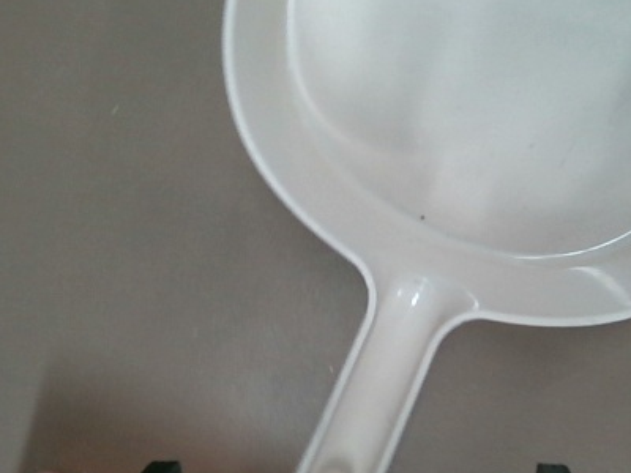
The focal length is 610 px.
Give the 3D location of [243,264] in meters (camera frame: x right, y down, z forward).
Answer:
(-0.034, 0.014, 0.305)

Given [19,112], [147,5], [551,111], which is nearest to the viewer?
[551,111]

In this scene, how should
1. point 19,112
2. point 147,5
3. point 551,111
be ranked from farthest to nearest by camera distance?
point 19,112, point 147,5, point 551,111

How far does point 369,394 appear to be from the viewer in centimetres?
26.0

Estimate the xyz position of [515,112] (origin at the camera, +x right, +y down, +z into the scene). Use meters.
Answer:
(0.088, -0.055, 0.265)

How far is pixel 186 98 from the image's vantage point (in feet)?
0.980

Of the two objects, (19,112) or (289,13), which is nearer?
(289,13)

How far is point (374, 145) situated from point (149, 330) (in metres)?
0.148

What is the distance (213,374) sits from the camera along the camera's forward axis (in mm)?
316

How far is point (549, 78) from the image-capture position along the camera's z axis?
26.0 cm

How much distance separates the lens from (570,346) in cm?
27.5

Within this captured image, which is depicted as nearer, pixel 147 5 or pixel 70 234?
pixel 147 5

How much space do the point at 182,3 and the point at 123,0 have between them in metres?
0.028

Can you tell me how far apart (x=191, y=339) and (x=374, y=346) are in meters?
0.104

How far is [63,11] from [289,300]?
0.170 meters

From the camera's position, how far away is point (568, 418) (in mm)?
280

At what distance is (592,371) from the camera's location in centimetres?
27.4

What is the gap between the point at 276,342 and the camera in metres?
0.307

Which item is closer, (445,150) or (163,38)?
(445,150)

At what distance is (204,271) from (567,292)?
0.173 meters

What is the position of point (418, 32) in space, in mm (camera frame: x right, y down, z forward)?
(46, -89, 269)

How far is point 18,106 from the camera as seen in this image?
31.7 cm

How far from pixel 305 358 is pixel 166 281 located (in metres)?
0.079
